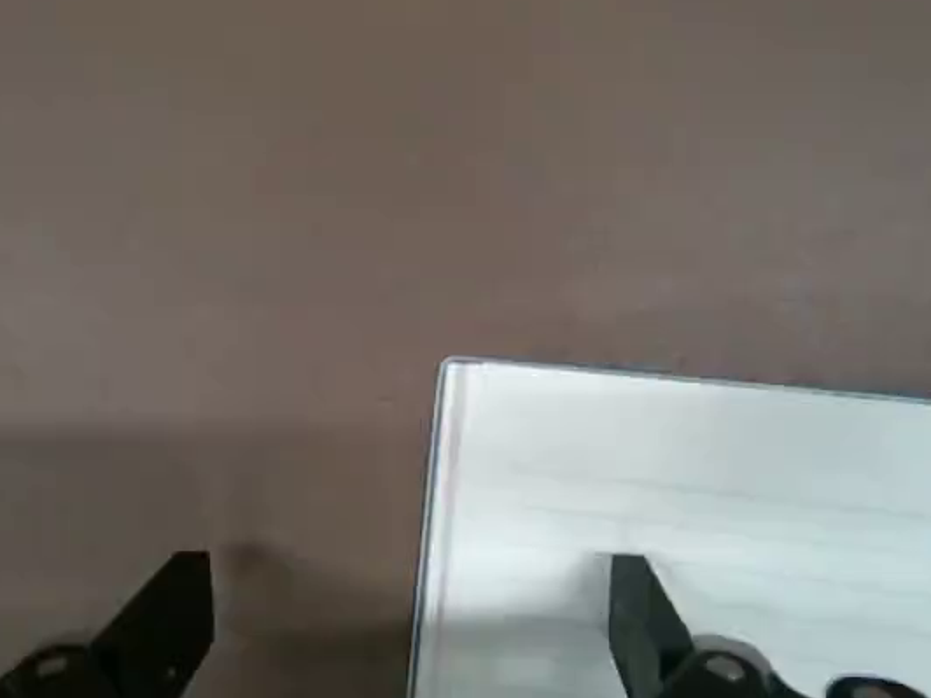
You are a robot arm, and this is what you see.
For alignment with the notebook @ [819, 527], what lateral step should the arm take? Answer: Probably 88 millimeters to the right.
